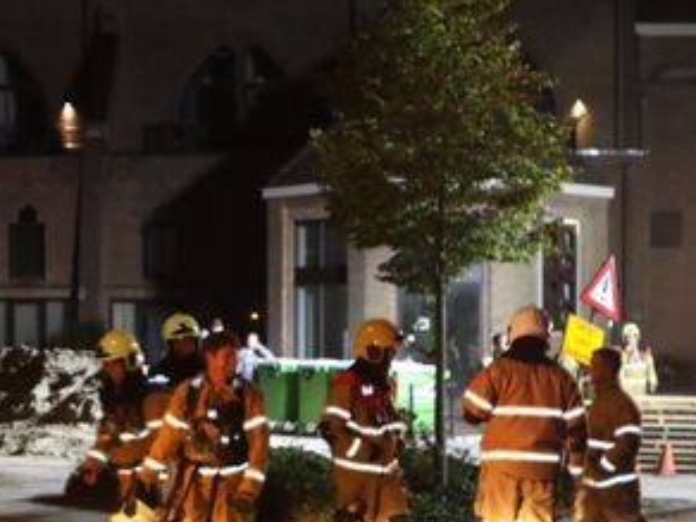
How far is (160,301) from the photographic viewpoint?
1510 inches

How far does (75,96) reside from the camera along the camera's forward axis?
3802 centimetres

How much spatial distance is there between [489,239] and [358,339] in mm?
5819

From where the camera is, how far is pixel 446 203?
16139 mm

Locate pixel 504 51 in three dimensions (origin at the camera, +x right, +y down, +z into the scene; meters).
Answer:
(1.46, -1.96, 16.03)

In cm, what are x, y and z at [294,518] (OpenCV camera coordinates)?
(-47, 226, 1477)

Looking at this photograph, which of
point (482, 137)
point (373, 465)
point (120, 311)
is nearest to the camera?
point (373, 465)

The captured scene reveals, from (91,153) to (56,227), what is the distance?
1.88 meters

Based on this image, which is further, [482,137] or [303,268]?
[303,268]

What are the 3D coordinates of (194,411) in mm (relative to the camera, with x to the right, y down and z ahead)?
(-902, 880, 9902)

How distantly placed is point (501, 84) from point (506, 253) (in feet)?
5.45

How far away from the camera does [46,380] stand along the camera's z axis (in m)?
27.5

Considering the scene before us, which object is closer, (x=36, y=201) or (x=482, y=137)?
(x=482, y=137)

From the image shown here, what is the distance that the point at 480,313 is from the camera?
1217 inches

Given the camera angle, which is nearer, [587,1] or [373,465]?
[373,465]

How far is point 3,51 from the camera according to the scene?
39652 millimetres

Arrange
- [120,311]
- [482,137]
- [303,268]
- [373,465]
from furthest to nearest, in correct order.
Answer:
1. [120,311]
2. [303,268]
3. [482,137]
4. [373,465]

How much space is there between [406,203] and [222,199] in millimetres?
22291

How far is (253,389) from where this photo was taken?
10198mm

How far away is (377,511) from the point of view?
1054 centimetres

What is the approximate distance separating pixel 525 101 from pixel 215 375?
7.24 metres

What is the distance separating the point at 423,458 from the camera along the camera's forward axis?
16790 millimetres

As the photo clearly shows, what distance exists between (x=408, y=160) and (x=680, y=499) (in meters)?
5.42
